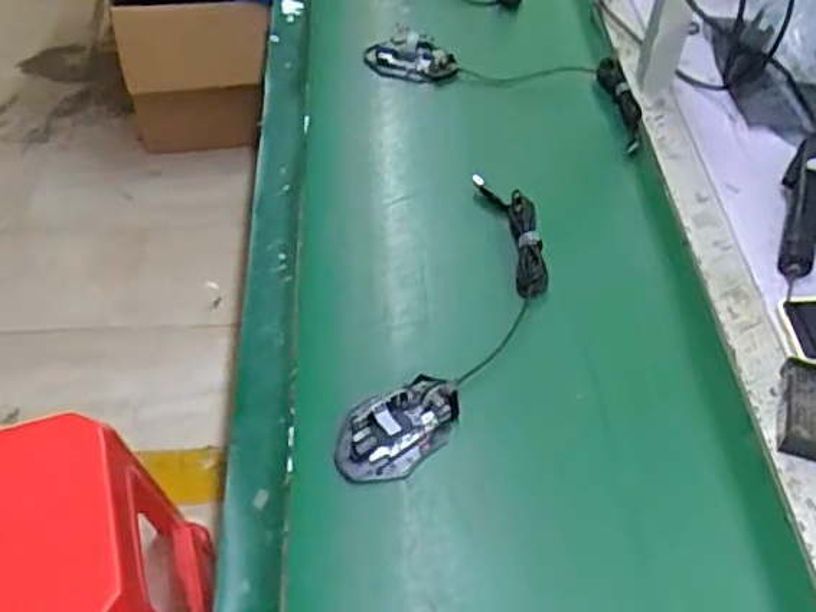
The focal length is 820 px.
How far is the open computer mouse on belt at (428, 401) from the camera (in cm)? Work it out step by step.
Endpoints: (520, 190), (365, 484)
Actual size ≈ 30.4 cm
Size in pixels = √((520 - 365)² + (484 - 190)²) = 332 px
Distance from the camera = focal length · actual size / size in pixels = 820 · 30.4 / 332 = 75.1 cm
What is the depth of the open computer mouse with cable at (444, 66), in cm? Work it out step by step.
Endpoints: (370, 45), (639, 128)
Actual size ≈ 35.3 cm
Size in pixels = √((639 - 370)² + (128 - 45)²) = 282 px
Distance from the camera = focal length · actual size / size in pixels = 820 · 35.3 / 282 = 102.6 cm
